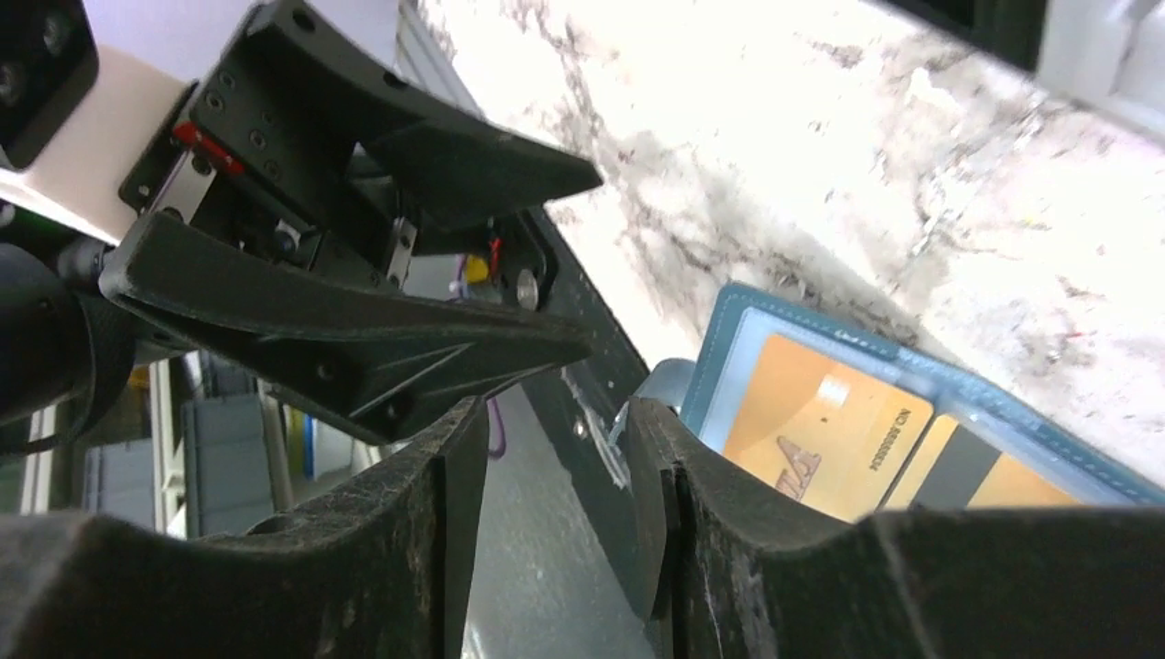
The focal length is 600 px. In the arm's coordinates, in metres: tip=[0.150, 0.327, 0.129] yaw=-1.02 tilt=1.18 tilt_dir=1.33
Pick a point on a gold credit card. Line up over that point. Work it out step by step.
Gold credit card: at (827, 429)
Going straight down, the gripper lands at: (799, 365)
Gap right in the picture ~ 0.007 m
Gap up in the picture ~ -0.022 m
Picture right, in the arm's axes = (cos(yaw), sin(yaw)) = (cos(-1.02), sin(-1.02)) = (0.523, -0.852)
Picture up, in the arm's axes = (-sin(yaw), cos(yaw)) = (0.852, 0.523)
Move = gap right * picture right + gap up * picture up = 0.007 * (0.523, -0.852) + (-0.022) * (0.852, 0.523) = (-0.015, -0.017) m
New position = tip + move = (0.150, 0.327) + (-0.015, -0.017) = (0.135, 0.310) m
Length of the move = sqrt((-0.015)**2 + (-0.017)**2) = 0.023 m
Lined up already (within 0.02 m)? 0.023 >= 0.02, so no
